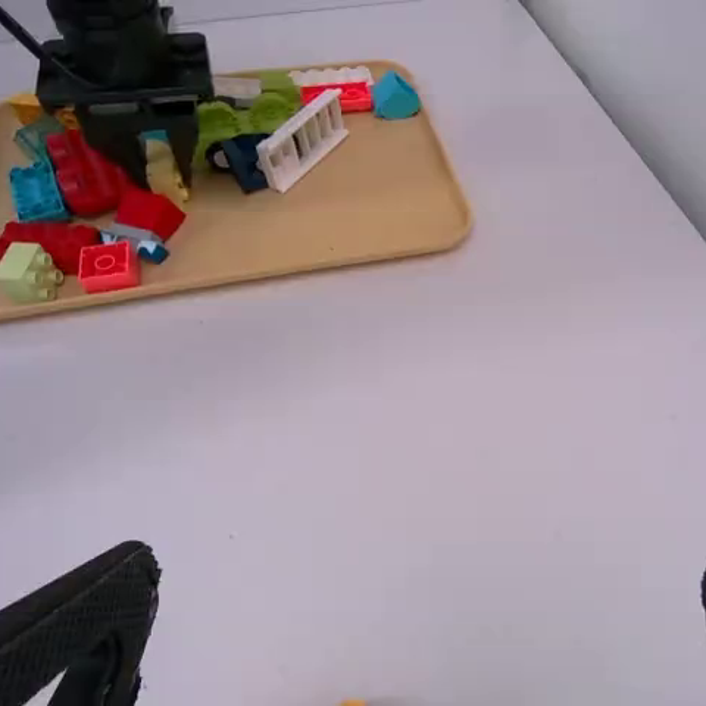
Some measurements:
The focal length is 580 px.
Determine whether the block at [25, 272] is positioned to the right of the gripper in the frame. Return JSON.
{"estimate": false}
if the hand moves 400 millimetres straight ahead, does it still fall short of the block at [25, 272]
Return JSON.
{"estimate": false}
